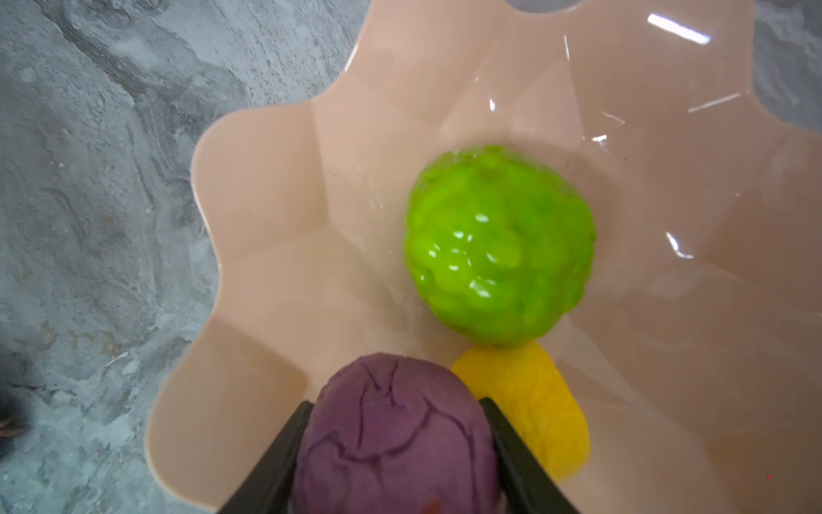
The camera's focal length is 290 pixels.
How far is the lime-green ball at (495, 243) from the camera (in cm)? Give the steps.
Physical size ≈ 5.7 cm
Edges: (456, 330), (533, 163)
Apparent size = √((533 - 456)² + (330 - 163)²) = 184 px
Depth = focal length · physical size / apparent size = 290 · 5.7 / 184 = 9.0 cm
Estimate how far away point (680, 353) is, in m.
0.123
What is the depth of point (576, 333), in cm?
14.1
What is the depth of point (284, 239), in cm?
12.6
